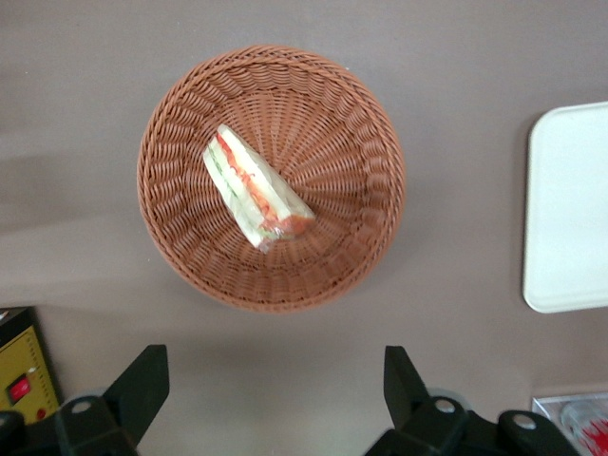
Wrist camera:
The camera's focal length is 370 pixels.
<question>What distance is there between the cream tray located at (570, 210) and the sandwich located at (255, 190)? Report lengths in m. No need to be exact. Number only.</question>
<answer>0.40</answer>
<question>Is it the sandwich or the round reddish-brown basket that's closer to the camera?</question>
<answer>sandwich</answer>
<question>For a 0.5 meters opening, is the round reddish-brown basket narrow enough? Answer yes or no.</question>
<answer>Yes</answer>
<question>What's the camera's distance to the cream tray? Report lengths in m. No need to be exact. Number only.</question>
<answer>0.47</answer>
